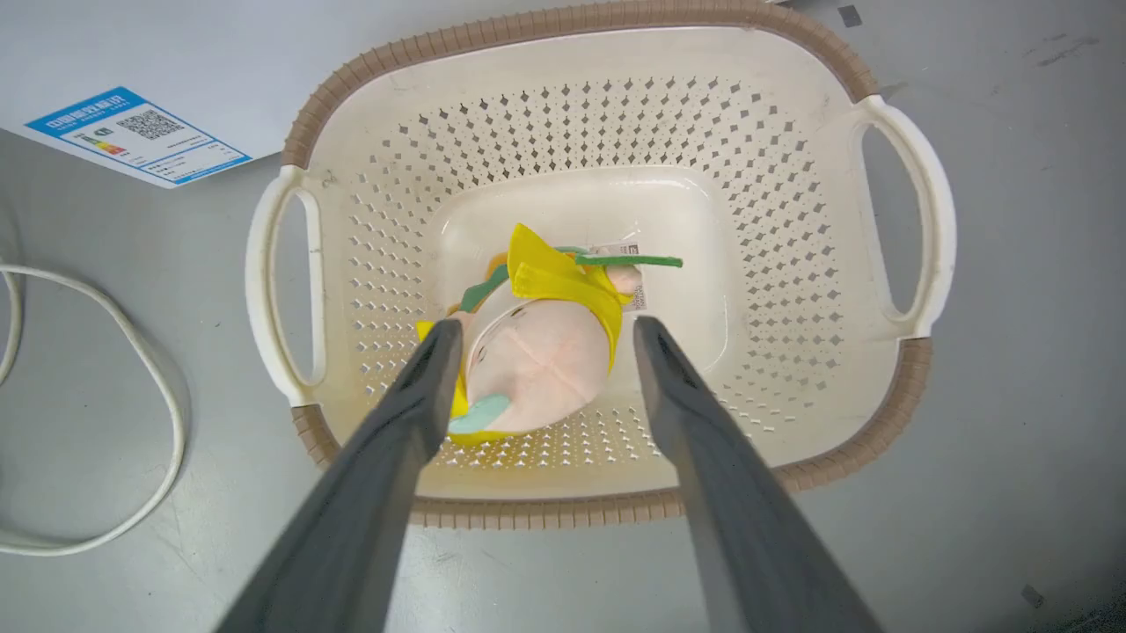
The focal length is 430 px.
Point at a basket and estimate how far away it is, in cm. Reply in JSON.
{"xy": [647, 124], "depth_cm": 28.9}
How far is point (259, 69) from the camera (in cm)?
25.5
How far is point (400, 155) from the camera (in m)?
0.28
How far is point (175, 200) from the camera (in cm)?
37.9
